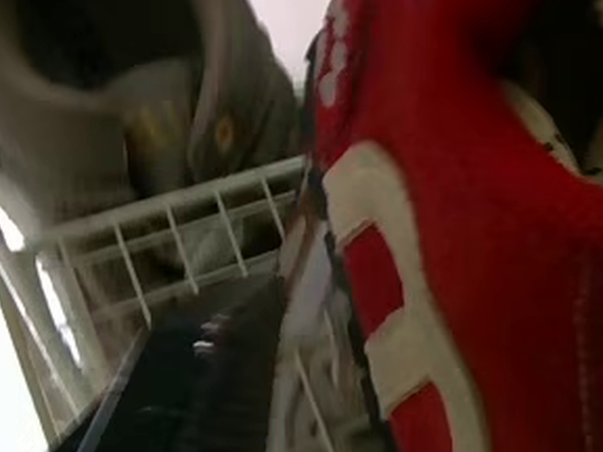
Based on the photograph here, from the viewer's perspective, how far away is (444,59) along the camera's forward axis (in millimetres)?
92

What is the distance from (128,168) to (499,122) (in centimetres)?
13.5

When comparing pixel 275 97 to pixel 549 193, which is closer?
pixel 549 193

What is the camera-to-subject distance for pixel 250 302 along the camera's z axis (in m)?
0.097

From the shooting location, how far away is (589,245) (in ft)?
0.263

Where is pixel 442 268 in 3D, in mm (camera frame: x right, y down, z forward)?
(16, 5, 92)

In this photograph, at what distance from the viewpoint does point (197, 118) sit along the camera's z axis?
212mm

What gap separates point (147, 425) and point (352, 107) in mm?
51

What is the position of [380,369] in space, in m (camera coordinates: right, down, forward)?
(0.010, 0.019, 0.108)

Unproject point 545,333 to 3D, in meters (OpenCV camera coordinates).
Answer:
(0.026, 0.011, 0.085)

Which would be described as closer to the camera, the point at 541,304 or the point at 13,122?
the point at 541,304

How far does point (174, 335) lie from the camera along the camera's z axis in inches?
3.27

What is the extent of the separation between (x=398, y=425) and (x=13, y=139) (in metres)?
0.134

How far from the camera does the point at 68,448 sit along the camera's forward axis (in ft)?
0.236

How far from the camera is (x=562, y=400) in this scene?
86 mm

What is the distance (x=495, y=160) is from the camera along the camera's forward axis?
8.7cm

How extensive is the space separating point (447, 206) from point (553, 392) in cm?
2.3

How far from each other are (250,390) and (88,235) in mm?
121

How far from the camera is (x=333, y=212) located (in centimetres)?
11.2

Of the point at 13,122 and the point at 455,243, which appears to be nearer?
the point at 455,243
